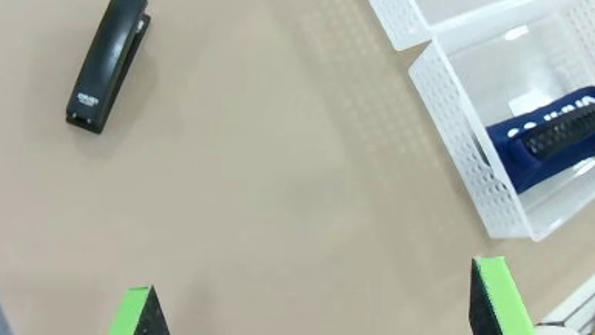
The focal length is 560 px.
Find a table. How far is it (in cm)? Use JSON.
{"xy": [285, 196], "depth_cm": 49.0}
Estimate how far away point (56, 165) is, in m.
0.444
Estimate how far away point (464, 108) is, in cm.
48.3
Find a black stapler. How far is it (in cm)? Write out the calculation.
Location: (107, 56)
Edges: (88, 50), (128, 68)
Span in the image = sqrt((128 - 88)**2 + (68 - 50)**2) = 44 px
Physical span ~ 3.6 cm
Depth = focal length * physical span / span in the image = 560 * 3.6 / 44 = 45.8 cm
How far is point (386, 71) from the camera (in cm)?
55.6
